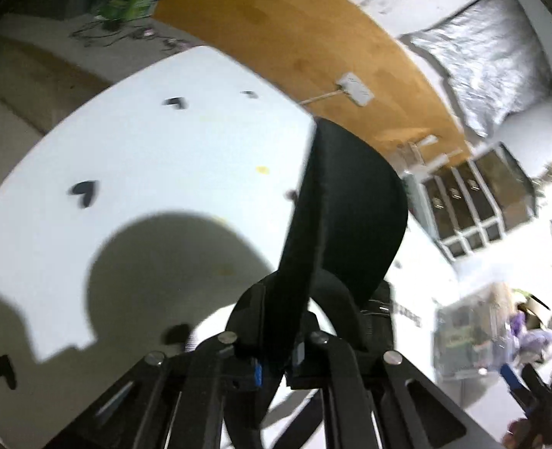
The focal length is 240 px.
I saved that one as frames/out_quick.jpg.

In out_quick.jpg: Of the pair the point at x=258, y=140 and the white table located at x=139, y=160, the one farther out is the point at x=258, y=140.
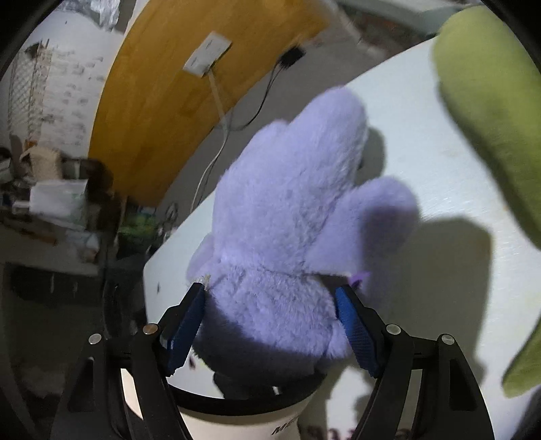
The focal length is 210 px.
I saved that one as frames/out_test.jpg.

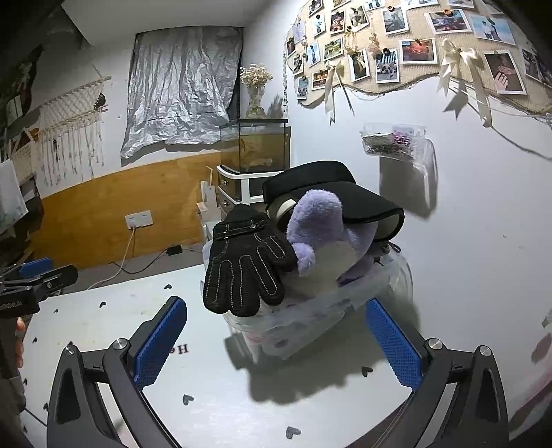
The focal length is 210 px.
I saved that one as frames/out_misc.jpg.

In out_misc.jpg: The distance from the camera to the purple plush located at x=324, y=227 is 25.1 cm.
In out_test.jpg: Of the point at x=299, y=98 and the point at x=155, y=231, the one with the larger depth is the point at x=155, y=231.
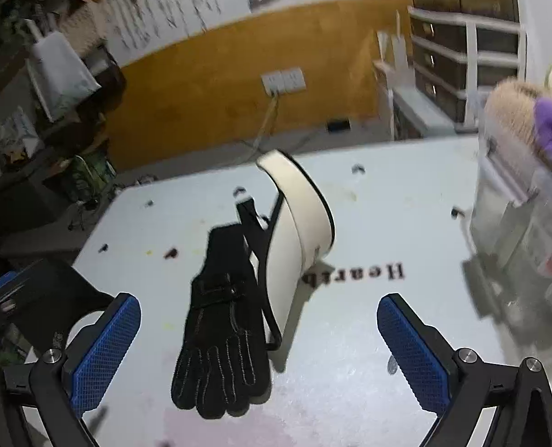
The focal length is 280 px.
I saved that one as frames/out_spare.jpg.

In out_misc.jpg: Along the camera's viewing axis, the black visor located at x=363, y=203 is 27.7 cm out.
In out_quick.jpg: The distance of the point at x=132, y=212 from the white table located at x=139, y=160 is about 6.2 cm.
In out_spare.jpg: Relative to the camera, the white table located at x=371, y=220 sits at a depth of 44.6 cm.
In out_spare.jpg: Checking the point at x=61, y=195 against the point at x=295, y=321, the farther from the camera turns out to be the point at x=61, y=195.
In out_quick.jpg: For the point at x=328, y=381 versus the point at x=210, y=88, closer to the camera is the point at x=328, y=381.
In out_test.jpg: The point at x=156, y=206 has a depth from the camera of 122.8 cm.
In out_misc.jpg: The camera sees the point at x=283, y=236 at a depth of 30.3 cm.
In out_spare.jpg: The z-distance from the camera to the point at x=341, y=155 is 60.8 cm.
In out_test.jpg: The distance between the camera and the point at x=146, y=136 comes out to 75.2 cm.
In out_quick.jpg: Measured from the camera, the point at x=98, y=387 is 10.7 cm away.
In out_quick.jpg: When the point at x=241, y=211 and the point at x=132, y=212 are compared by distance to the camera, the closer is the point at x=132, y=212.
